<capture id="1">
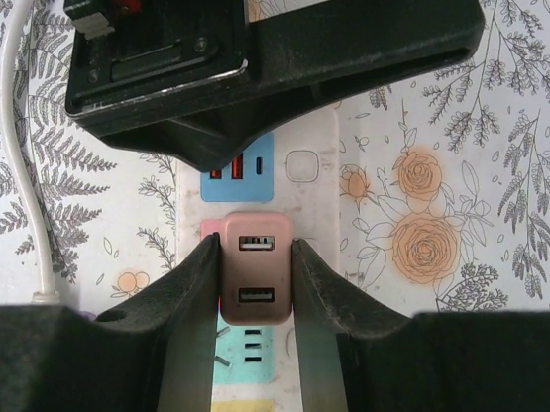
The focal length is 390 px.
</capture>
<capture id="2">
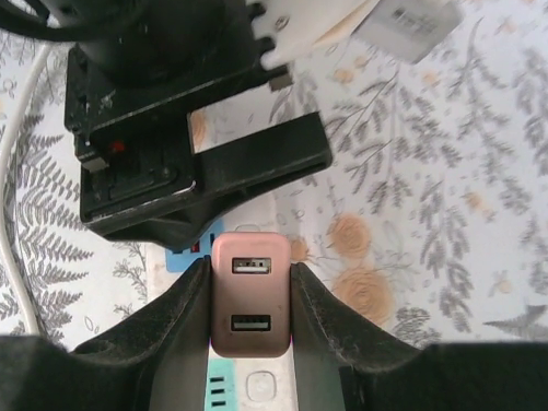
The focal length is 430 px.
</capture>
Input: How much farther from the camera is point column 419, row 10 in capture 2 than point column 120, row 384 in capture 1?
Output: 108 mm
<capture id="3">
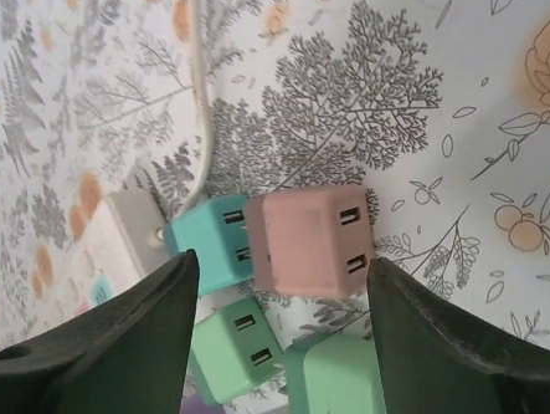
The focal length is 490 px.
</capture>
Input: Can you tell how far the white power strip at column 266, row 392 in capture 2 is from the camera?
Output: 235 mm
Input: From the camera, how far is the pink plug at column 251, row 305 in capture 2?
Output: 134 mm
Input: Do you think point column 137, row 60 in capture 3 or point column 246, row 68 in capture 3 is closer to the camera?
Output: point column 246, row 68 in capture 3
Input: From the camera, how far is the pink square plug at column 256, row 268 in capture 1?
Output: 135 mm
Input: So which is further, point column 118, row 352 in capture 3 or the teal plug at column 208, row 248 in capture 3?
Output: the teal plug at column 208, row 248 in capture 3
